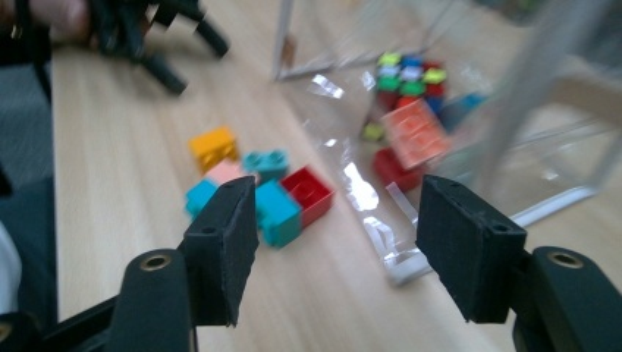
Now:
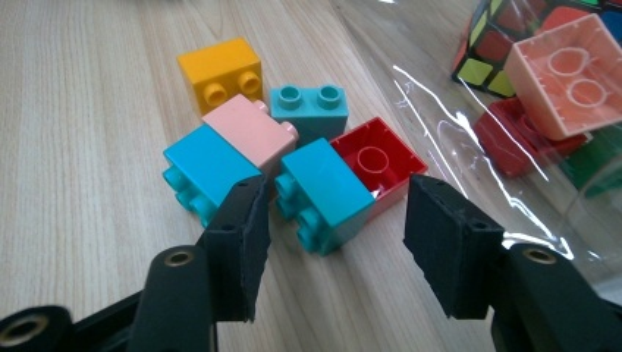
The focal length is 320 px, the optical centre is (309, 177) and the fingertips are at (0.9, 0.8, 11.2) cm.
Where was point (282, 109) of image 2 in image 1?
[250, 165]
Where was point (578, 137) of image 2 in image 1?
[418, 168]
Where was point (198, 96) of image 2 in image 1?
[200, 162]
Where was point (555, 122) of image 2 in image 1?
[405, 160]
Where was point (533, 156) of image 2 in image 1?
[396, 182]
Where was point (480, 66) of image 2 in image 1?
[375, 129]
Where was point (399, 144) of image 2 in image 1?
[317, 179]
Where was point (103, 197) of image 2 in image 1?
[145, 228]
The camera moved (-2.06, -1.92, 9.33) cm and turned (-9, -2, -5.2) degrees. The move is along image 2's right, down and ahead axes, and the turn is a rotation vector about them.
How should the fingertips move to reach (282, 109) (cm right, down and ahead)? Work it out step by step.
Match in image 1: (250, 165)
Lens distortion: small
Corrected for the turn = (250, 165) rotated by (9, 2, 5.2) degrees = (264, 109)
Disparity in x = 264 - 282 = -18 px
Pixels from centre = 264 - 309 = -45 px
Depth = (focal length * move right - pixels from centre * move ahead) / disparity = (320 * (-2.06) - (-45) * 9.33) / (-18) = (-659.2 - (-419.85)) / (-18) = -239.35 / (-18) = 13.3 cm
Right of the camera = (x - centre x) * depth / focal length = (282 - 309) * 13.3 / 320 = -1.1 cm
Down from the camera = (y - centre y) * depth / focal length = (109 - 177) * 13.3 / 320 = -2.8 cm
Offset = (right, down, depth) - fingertips = (-1.1, -2.8, 13.3) - (0.9, 0.8, 11.2) = (-2.0, -3.6, 2.1) cm
Between the fingers? no
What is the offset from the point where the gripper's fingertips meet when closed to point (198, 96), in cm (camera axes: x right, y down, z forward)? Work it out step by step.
Match in image 1: (200, 162)
Lens distortion: small
Corrected for the turn = (200, 162) rotated by (9, 2, 5.2) degrees = (214, 102)
Disparity in x = 214 - 198 = 16 px
Pixels from centre = 214 - 309 = -95 px
Depth = (focal length * move right - pixels from centre * move ahead) / disparity = (320 * (-2.06) - (-95) * 9.33) / 16 = (-659.2 - (-886.35)) / 16 = 227.15 / 16 = 14.2 cm
Right of the camera = (x - centre x) * depth / focal length = (198 - 309) * 14.2 / 320 = -4.9 cm
Down from the camera = (y - centre y) * depth / focal length = (96 - 177) * 14.2 / 320 = -3.6 cm
Offset = (right, down, depth) - fingertips = (-4.9, -3.6, 14.2) - (0.9, 0.8, 11.2) = (-5.8, -4.4, 3.0) cm
Between the fingers? no
